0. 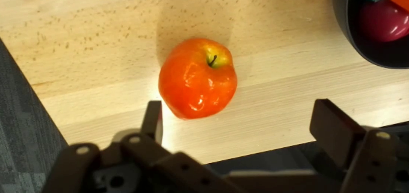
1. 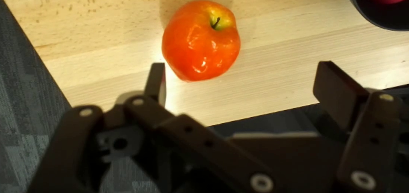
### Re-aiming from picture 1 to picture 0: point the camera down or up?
up

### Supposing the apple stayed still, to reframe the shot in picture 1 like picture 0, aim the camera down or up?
up

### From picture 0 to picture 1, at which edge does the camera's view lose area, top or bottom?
top

